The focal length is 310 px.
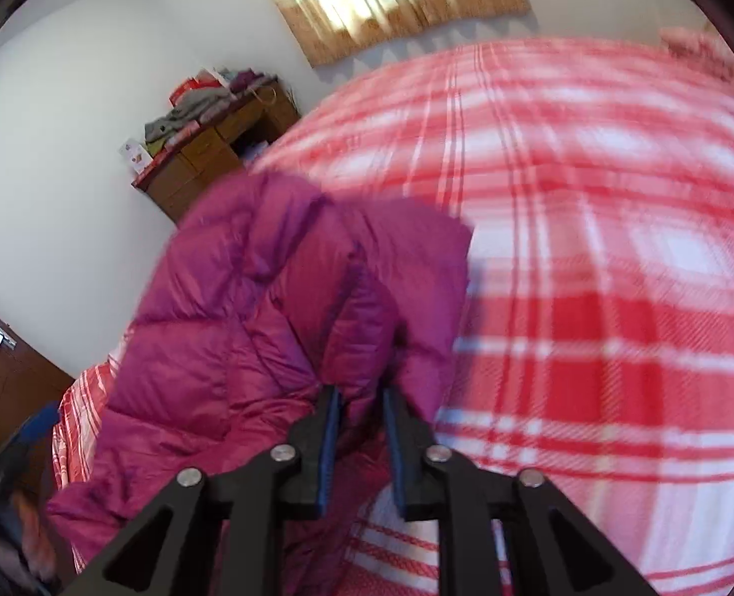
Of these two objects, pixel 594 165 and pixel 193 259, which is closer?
pixel 193 259

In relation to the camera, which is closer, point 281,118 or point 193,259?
point 193,259

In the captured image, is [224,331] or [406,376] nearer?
[406,376]

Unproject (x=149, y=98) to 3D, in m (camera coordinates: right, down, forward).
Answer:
(-1.531, -1.471, 1.426)

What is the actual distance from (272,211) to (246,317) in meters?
0.060

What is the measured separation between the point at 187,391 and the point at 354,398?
95 mm

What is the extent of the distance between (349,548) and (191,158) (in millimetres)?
1738

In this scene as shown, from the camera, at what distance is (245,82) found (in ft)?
5.335

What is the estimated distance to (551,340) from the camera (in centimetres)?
14.0

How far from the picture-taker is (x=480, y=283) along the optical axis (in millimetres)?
185

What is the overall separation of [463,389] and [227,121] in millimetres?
1967

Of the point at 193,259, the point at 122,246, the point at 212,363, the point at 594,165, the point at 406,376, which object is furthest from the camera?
the point at 122,246

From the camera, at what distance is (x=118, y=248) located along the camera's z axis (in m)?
1.420

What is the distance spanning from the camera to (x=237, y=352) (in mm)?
146

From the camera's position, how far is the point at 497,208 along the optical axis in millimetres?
221

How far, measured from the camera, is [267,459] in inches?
2.77

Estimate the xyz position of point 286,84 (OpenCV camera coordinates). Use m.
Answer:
(-0.595, -1.638, 1.869)

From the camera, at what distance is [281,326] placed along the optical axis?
145 mm

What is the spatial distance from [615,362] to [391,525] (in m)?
0.136

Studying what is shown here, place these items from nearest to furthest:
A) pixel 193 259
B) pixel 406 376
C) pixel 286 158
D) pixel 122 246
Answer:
pixel 406 376 → pixel 193 259 → pixel 286 158 → pixel 122 246

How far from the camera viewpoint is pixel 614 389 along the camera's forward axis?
104 millimetres

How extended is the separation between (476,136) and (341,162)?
192mm

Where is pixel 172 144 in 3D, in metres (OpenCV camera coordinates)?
(-0.995, -0.822, 1.214)
